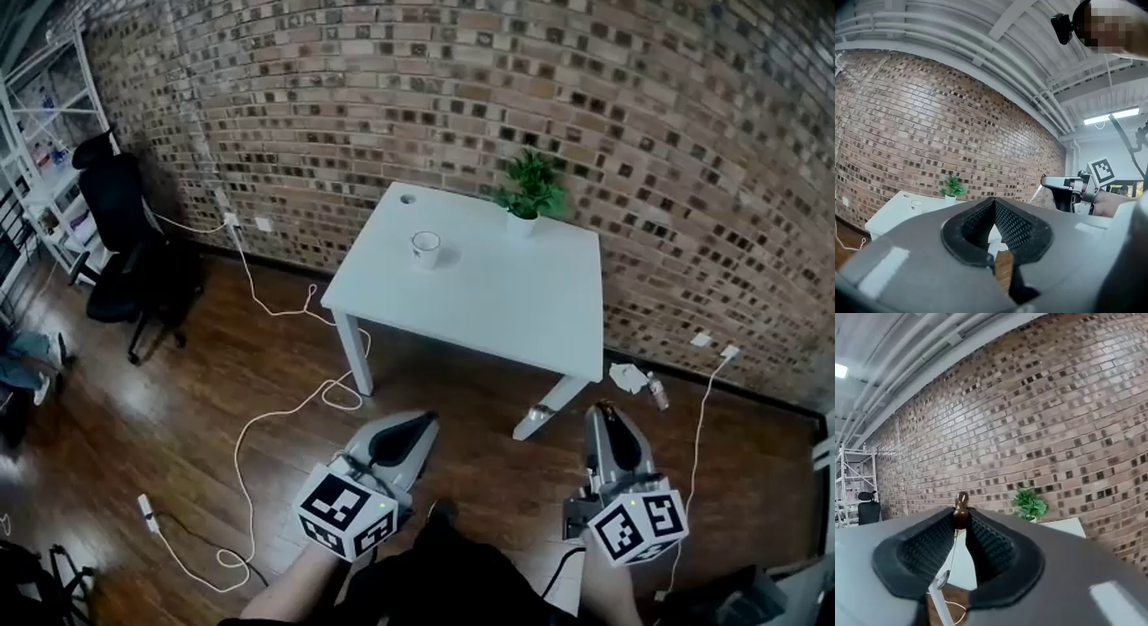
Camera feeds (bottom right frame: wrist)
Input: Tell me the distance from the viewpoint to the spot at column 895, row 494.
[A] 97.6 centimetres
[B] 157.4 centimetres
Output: B
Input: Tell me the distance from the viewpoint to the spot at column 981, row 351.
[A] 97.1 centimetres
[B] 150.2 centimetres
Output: A
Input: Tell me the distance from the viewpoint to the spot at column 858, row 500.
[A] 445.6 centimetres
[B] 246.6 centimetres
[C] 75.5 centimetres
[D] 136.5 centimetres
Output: D
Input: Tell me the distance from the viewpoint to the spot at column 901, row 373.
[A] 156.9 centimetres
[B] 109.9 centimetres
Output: B
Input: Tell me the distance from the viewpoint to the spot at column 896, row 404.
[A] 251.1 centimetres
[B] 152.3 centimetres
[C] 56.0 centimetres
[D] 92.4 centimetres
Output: B
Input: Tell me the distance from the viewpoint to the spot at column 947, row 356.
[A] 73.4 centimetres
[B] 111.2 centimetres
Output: B
